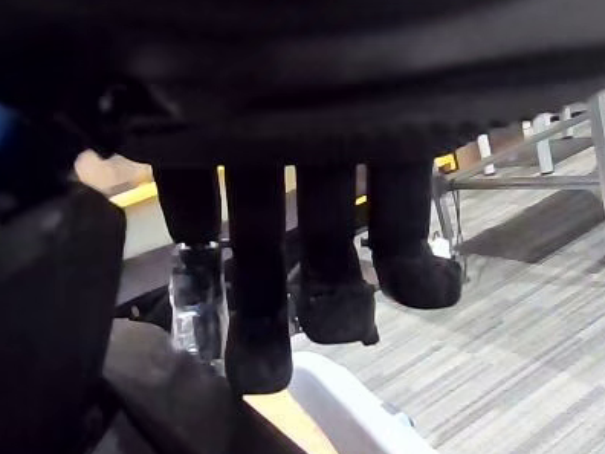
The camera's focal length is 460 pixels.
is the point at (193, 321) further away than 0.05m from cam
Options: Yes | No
Yes
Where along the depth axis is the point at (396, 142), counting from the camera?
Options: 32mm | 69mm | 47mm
69mm
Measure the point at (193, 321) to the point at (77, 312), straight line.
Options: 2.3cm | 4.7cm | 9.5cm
4.7cm
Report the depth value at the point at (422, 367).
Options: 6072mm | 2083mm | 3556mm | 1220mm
1220mm
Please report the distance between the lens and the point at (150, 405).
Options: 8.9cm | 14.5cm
8.9cm
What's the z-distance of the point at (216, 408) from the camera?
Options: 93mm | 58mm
93mm
